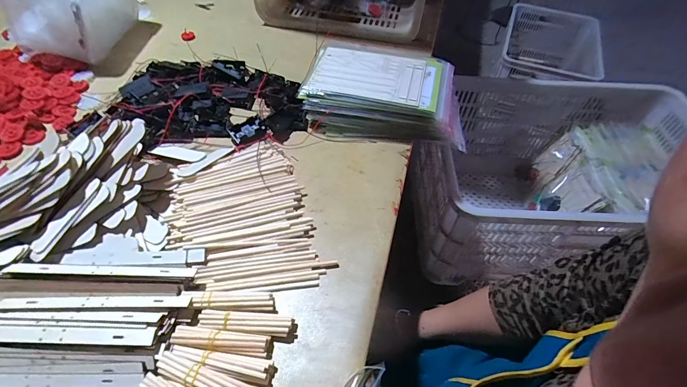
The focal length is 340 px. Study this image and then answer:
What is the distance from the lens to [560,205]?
87.9 cm

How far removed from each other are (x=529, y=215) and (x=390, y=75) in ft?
1.129

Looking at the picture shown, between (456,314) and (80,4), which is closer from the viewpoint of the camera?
(456,314)

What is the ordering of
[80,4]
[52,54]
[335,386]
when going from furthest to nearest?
1. [52,54]
2. [80,4]
3. [335,386]

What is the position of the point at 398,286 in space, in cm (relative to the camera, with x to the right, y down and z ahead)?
(15.6, 26.4, 97.6)

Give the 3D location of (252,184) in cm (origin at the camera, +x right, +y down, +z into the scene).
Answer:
(-12.7, -1.3, 48.1)

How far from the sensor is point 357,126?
562 mm

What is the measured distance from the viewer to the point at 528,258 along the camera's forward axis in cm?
74.8

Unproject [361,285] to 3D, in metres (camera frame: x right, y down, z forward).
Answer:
(0.022, 0.111, 0.416)

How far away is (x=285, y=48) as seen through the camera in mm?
786

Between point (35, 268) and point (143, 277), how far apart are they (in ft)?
0.393

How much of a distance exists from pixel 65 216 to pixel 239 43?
502 millimetres

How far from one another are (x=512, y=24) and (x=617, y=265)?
1.903 m

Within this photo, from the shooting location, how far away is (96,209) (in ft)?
1.401

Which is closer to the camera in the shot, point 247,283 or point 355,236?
point 247,283

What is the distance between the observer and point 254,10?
806 millimetres

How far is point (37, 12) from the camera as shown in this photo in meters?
0.601

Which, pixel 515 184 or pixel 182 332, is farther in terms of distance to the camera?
pixel 515 184

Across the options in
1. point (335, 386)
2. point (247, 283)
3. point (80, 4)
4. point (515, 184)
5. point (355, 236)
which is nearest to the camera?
point (335, 386)

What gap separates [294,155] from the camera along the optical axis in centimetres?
54.6

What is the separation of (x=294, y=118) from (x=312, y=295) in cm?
29.8

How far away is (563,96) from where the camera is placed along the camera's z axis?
0.867 m

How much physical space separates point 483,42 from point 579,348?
7.145 ft
